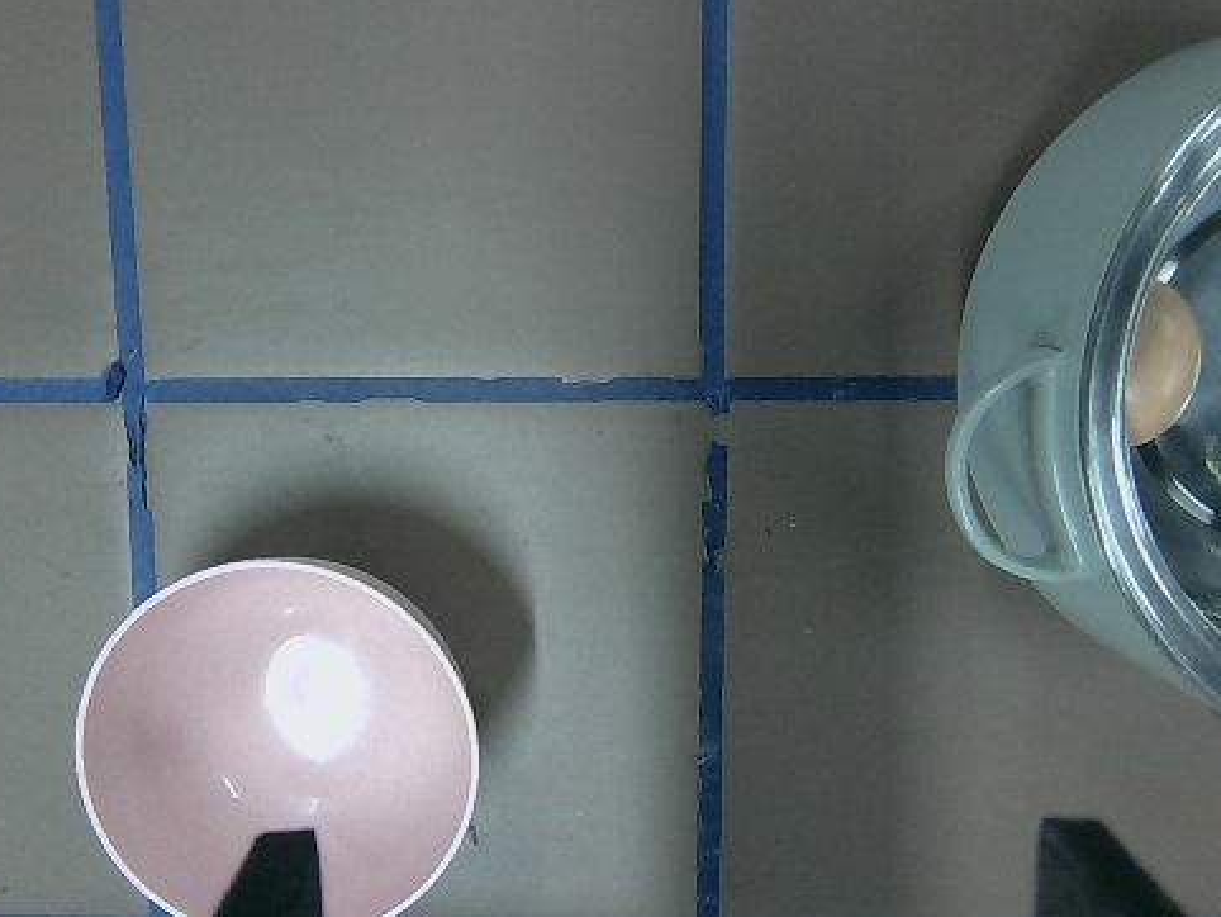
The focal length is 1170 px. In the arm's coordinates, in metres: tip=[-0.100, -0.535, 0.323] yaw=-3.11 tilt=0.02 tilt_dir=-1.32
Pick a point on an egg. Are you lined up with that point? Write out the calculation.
Egg: pixel (1166, 366)
Spot straight below the gripper: (619, 498)
Gap right in the picture ≈ 0.187 m
Gap up in the picture ≈ 0.053 m
Picture right, in the arm's axes = (cos(yaw), sin(yaw)) = (cos(-3.11), sin(-3.11)) = (-1.000, -0.032)
Picture up, in the arm's axes = (-sin(yaw), cos(yaw)) = (0.032, -1.000)
Move = gap right · picture right + gap up · picture up = 0.187 · (-1.000, -0.032) + 0.053 · (0.032, -1.000) = (-0.185, -0.059) m
New position = tip + move = (-0.100, -0.535) + (-0.185, -0.059) = (-0.285, -0.594) m
Distance to move = √((-0.185)² + (-0.059)²) = 0.194 m
Lined up (within 0.02 m)? 0.194 ≥ 0.02, so no
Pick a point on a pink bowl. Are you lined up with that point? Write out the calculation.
Pink bowl: pixel (272, 695)
Spot straight below the gripper: (619, 498)
Gap right in the picture ≈ -0.148 m
Gap up in the picture ≈ -0.079 m
Picture right, in the arm's axes = (cos(yaw), sin(yaw)) = (cos(-3.11), sin(-3.11)) = (-1.000, -0.032)
Picture up, in the arm's axes = (-sin(yaw), cos(yaw)) = (0.032, -1.000)
Move = gap right · picture right + gap up · picture up = -0.148 · (-1.000, -0.032) + (-0.079) · (0.032, -1.000) = (0.145, 0.084) m
New position = tip + move = (-0.100, -0.535) + (0.145, 0.084) = (0.045, -0.451) m
Distance to move = √(0.145² + 0.084²) = 0.168 m
Lined up (within 0.02 m)? 0.168 ≥ 0.02, so no
